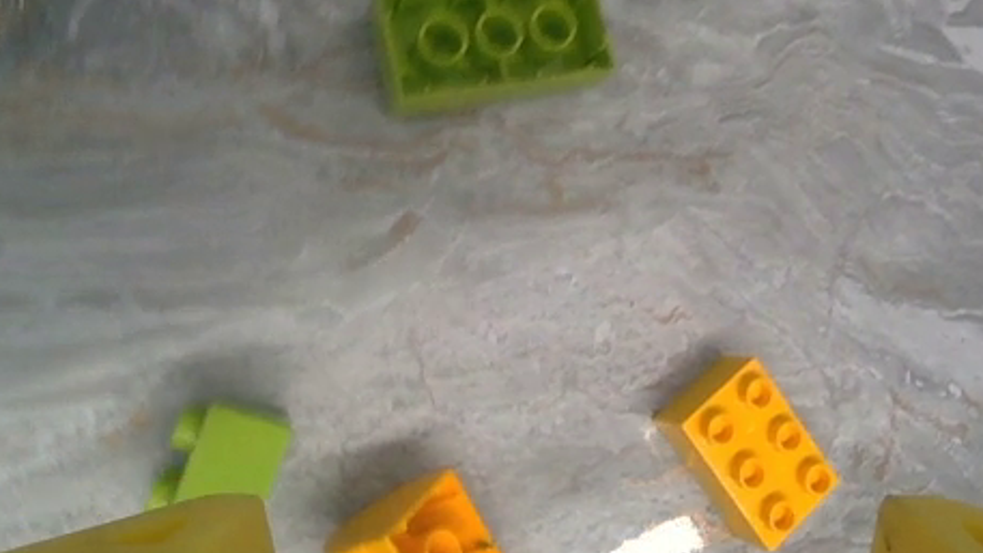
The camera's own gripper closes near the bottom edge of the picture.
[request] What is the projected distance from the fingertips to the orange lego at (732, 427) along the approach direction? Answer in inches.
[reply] 5
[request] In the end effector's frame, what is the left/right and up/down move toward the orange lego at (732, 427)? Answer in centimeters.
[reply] 5 to the right, 8 down
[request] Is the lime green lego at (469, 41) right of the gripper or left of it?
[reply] left
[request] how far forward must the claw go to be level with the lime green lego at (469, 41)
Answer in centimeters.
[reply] 16
